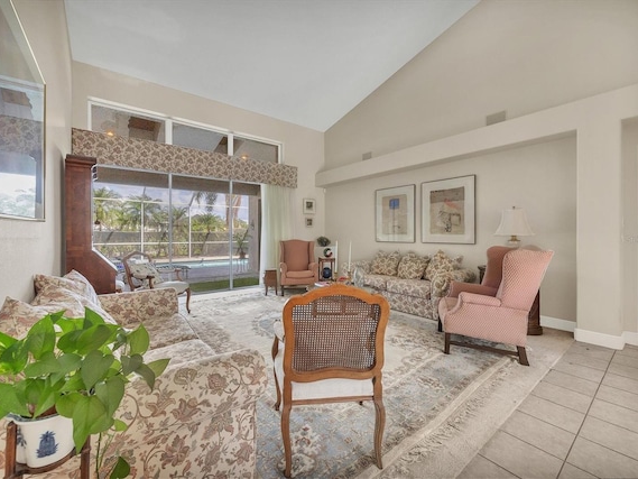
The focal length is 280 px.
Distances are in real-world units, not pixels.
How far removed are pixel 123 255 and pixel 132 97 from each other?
2.41 metres

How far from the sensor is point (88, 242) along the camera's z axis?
266 centimetres

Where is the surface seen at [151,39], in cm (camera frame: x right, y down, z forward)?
(-212, -253, 350)

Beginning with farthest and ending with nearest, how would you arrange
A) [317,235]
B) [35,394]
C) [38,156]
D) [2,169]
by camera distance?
[317,235], [38,156], [2,169], [35,394]

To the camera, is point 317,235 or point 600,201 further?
point 317,235

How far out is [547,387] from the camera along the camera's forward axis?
2.26 m

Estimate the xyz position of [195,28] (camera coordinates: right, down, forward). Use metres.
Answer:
(-1.52, -2.59, 3.42)

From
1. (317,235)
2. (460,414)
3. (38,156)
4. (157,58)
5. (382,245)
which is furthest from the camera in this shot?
(317,235)

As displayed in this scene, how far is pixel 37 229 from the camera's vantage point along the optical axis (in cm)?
168

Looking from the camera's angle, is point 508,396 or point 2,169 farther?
point 508,396

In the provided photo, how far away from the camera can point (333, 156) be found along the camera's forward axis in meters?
6.35

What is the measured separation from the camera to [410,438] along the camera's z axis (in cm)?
168

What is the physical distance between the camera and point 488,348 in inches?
109

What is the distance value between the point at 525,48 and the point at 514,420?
429 centimetres

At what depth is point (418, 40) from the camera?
14.9 ft

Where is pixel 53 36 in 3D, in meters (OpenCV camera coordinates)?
(-2.16, -1.65, 2.21)

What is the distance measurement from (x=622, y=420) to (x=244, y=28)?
504 centimetres

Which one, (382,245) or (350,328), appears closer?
(350,328)

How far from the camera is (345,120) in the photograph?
20.0 feet

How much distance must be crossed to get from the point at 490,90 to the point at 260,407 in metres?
4.77

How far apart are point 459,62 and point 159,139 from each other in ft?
15.8

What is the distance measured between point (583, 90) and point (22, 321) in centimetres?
509

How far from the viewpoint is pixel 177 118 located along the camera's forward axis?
454 cm
